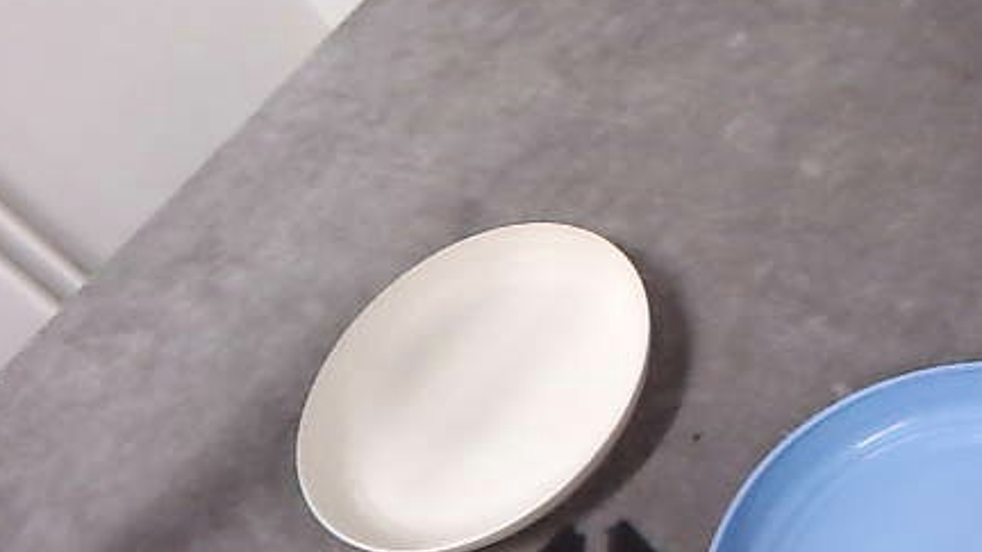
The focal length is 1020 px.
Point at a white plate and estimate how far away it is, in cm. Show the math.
Pixel: (485, 382)
Edges: (335, 532), (617, 251)
Apparent size = √((617 − 335)² + (532 − 251)²) = 398 px
Actual size ≈ 19.4 cm
Depth = focal length × actual size ÷ apparent size = 1020 × 19.4 ÷ 398 = 49.7 cm
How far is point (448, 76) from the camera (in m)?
0.749
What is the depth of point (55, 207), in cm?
133.0
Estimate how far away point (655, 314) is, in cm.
51.8
